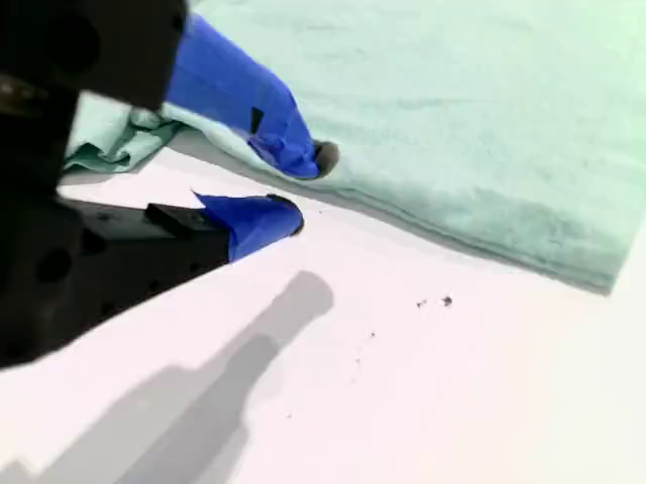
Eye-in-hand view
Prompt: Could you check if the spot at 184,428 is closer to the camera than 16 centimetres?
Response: Yes.

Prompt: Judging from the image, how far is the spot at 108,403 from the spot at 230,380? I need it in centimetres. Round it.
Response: 4 centimetres.

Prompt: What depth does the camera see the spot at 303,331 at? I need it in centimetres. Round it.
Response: 14 centimetres.

